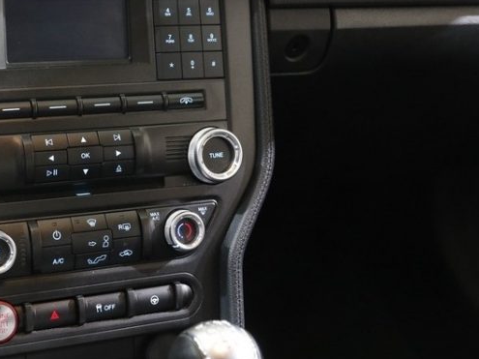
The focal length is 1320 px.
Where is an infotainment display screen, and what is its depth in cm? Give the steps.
Pixel: (65, 22)
Opposite edges: (4, 21), (127, 23)
Apparent size = sqrt((127 - 4)^2 + (23 - 21)^2) = 123 px
True size: about 9.5 cm
Distance from the camera = focal length * true size / apparent size = 1320 * 9.5 / 123 = 102.0 cm
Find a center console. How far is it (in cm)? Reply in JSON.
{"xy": [61, 155], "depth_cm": 99.9}
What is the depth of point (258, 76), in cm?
108.2
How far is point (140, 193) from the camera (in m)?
1.039
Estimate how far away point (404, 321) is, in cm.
141.9
